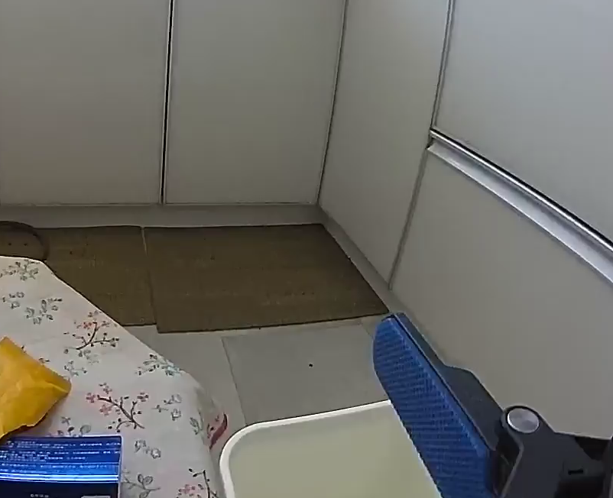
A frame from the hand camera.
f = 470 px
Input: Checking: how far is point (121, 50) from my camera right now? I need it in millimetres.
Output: roughly 860 mm
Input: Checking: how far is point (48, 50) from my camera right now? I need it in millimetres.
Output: roughly 798 mm
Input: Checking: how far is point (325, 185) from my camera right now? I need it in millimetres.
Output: roughly 1183 mm
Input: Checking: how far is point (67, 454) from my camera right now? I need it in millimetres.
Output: roughly 267 mm
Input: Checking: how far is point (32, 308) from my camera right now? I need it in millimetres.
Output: roughly 436 mm
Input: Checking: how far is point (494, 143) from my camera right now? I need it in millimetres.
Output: roughly 642 mm
